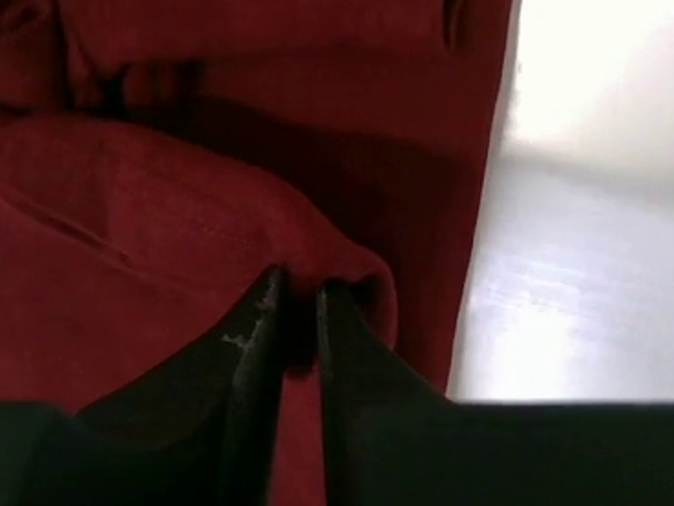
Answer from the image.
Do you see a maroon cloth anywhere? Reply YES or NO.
YES.
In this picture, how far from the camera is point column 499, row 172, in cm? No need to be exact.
17 cm.
